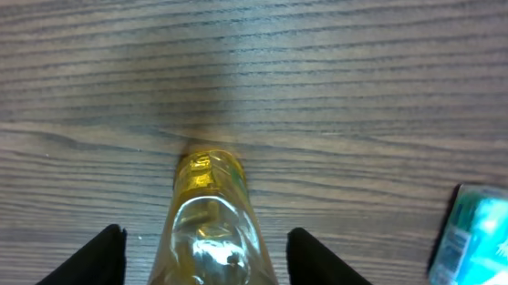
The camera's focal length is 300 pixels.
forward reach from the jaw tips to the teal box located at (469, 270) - 0.06 m
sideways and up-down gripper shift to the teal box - 0.16 m right, 0.09 m down
